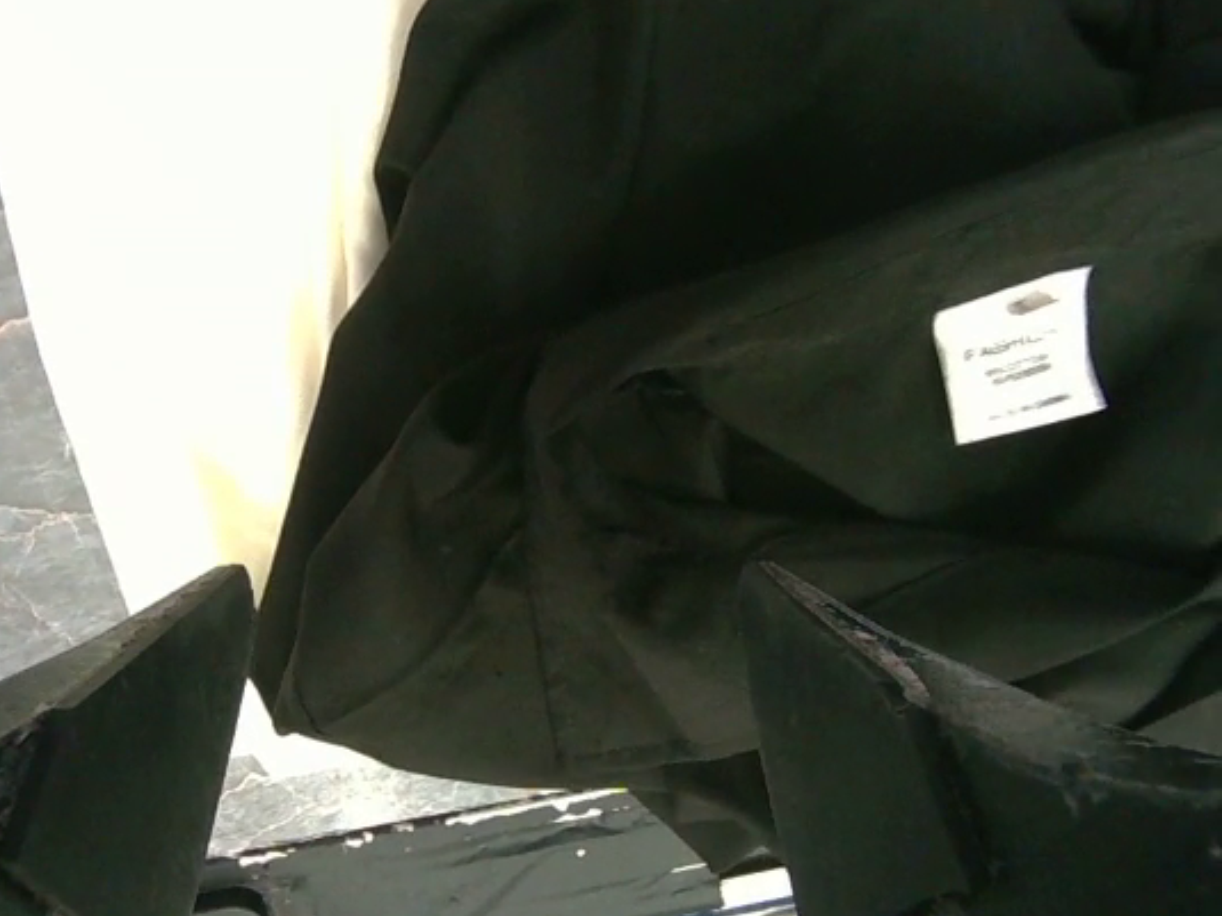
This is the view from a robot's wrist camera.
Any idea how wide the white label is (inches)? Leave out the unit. 1.2
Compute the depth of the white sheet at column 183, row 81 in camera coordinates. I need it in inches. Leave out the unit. 8.2
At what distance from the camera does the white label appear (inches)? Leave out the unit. 7.3
